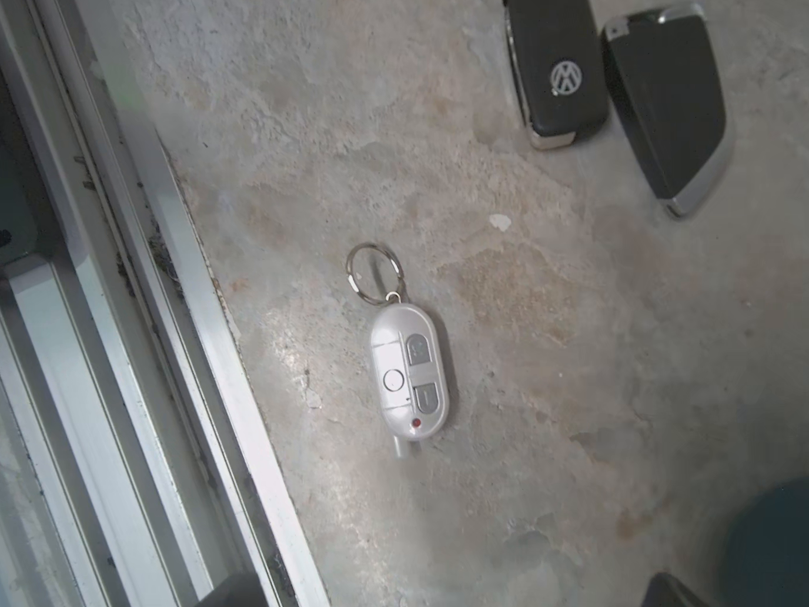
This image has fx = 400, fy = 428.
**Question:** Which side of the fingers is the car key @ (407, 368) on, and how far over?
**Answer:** Left: 19 mm

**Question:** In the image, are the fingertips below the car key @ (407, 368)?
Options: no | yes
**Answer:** yes

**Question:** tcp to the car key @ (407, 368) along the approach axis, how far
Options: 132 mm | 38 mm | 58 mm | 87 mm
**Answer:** 87 mm

